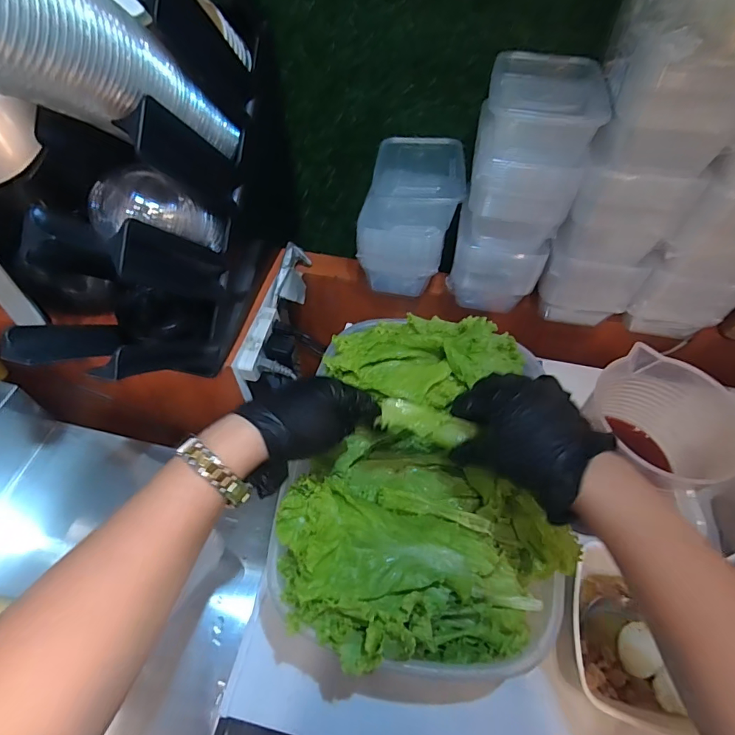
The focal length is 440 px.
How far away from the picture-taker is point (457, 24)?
538mm

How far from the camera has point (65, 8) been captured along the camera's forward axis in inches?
11.68

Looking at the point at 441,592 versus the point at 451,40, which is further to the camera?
the point at 451,40

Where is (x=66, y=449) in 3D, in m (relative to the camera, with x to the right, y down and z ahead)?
(-0.446, 0.122, 0.655)

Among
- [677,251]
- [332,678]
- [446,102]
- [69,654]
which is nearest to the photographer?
[69,654]

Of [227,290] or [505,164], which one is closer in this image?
[505,164]

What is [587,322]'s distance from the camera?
648 mm

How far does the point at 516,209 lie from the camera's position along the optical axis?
0.53 meters

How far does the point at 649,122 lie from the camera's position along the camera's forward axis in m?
0.43

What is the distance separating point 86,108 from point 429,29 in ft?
1.35

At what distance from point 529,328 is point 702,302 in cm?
21.9

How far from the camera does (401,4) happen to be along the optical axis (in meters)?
0.53

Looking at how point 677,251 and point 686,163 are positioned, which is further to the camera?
point 677,251

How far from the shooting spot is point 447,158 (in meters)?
0.60

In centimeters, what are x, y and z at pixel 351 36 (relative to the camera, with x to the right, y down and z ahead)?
(-2.0, -42.1, 56.1)

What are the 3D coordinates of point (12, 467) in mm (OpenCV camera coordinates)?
(-497, 140, 617)

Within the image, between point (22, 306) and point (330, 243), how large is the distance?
491 millimetres

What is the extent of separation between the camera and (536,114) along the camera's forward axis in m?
0.46

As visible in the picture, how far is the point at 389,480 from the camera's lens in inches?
17.42

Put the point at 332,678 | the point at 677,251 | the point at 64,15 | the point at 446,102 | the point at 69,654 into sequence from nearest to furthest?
the point at 69,654
the point at 64,15
the point at 332,678
the point at 677,251
the point at 446,102

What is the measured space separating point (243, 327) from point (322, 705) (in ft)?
1.54

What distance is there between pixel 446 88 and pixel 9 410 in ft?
2.40

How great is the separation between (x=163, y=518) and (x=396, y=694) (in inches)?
12.93
